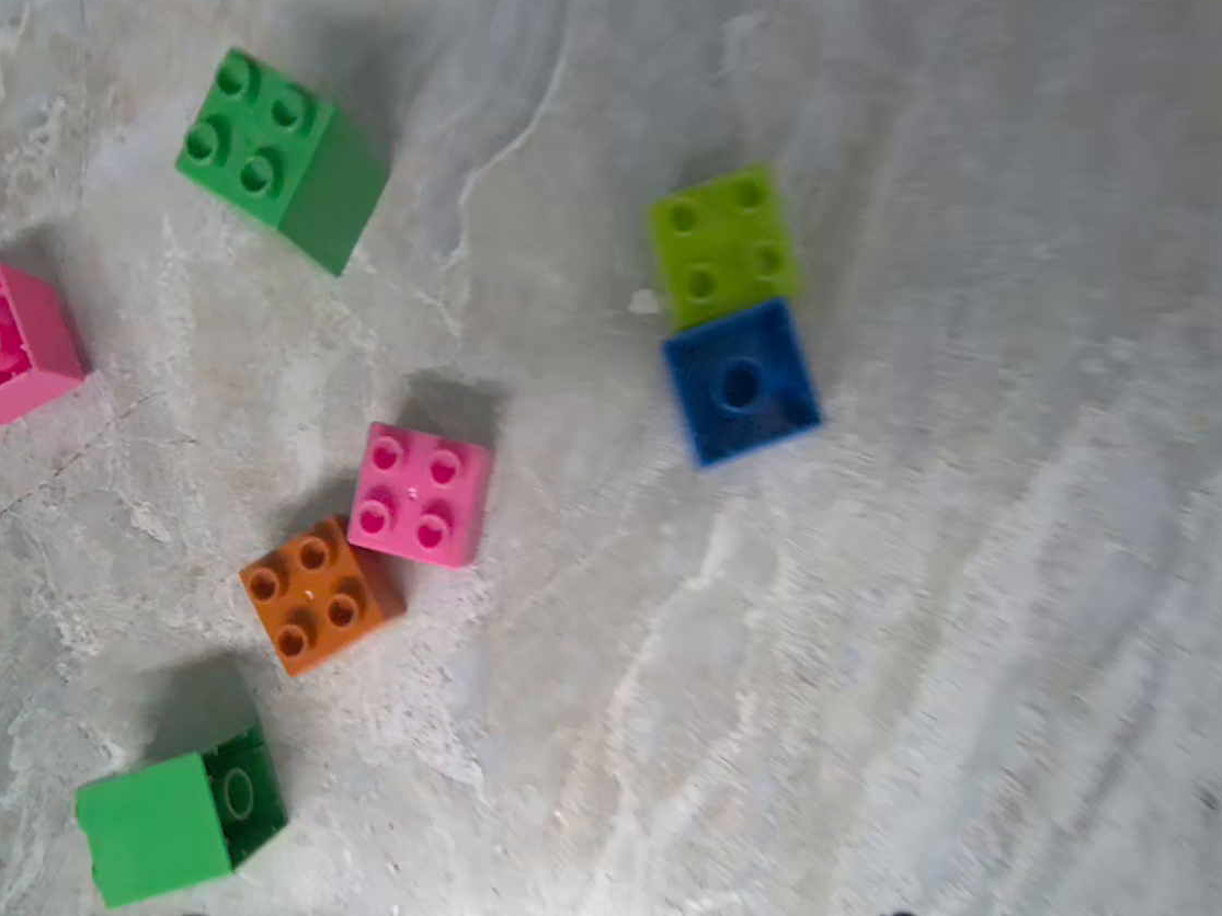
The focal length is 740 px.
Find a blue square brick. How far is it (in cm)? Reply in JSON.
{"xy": [742, 385], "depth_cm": 18.9}
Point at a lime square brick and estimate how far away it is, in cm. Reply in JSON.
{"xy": [726, 239], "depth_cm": 18.7}
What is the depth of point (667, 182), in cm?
21.2
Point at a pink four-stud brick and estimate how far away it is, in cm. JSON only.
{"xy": [422, 493], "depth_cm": 20.0}
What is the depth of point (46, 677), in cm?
23.5
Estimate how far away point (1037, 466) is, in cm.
20.0
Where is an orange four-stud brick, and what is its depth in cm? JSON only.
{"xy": [313, 593], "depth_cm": 20.4}
